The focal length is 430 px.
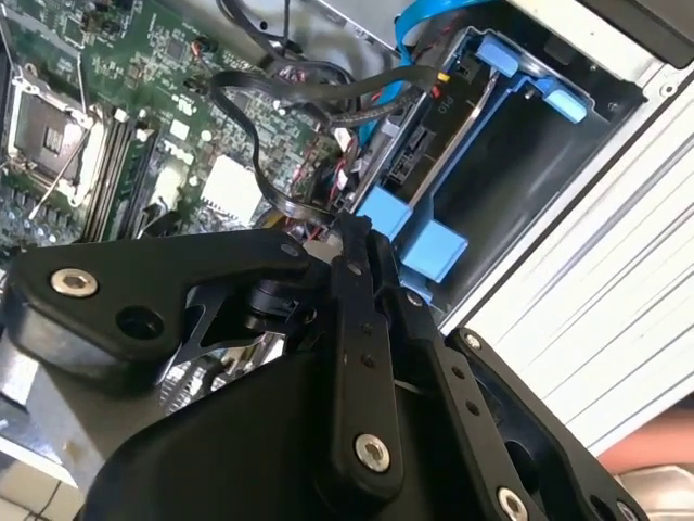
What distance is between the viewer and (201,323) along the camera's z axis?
0.095 m

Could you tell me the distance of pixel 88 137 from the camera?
14.01 inches

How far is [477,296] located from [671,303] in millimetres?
262

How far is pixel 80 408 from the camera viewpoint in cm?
6.3

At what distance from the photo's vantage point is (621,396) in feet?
1.332

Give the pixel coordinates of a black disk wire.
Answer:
[291, 206]

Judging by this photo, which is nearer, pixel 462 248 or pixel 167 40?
pixel 462 248

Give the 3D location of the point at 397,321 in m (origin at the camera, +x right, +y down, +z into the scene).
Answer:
(0.014, 0.017, 0.113)

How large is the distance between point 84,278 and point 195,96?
294 millimetres

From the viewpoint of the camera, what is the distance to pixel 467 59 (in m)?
0.169

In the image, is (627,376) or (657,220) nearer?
(657,220)

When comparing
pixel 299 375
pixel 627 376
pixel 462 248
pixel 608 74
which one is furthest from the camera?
pixel 627 376

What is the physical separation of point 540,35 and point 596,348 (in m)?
0.322

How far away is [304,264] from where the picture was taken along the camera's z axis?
4.39 inches

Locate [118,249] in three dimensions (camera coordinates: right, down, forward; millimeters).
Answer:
(-43, -2, 82)

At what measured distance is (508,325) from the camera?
39.4 centimetres

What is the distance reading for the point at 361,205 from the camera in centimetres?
20.2

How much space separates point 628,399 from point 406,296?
0.401 metres

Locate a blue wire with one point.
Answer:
[410, 27]
